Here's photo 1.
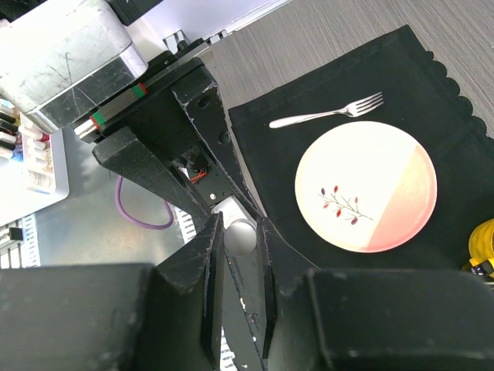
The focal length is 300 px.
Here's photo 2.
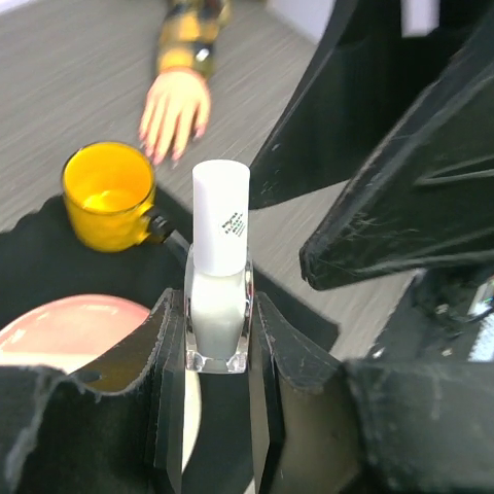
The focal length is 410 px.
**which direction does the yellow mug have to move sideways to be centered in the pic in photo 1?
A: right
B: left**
B

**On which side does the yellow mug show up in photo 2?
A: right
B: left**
B

